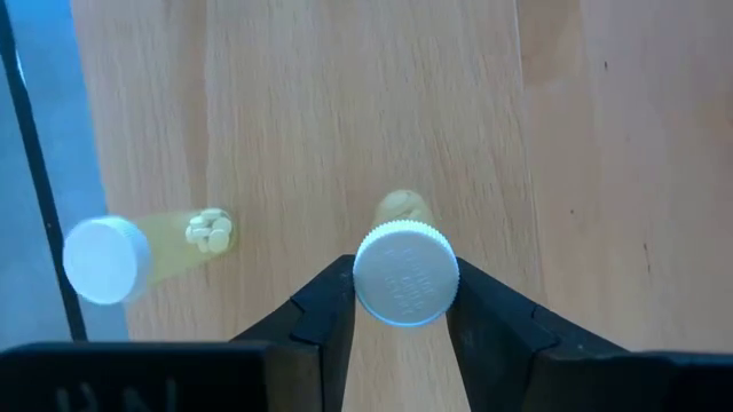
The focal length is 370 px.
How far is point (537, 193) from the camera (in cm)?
28.4
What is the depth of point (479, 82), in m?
0.147
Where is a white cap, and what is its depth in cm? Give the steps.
Location: (406, 264)
Edge pixels: (353, 272), (458, 272)
Size in pixels = 458 - 353 = 105 px
Real size ≈ 2.6 cm
Distance = focal length · real size / size in pixels = 370 · 2.6 / 105 = 9.2 cm
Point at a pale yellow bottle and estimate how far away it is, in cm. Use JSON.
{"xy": [126, 253], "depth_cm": 11.5}
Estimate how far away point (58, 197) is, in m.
1.158
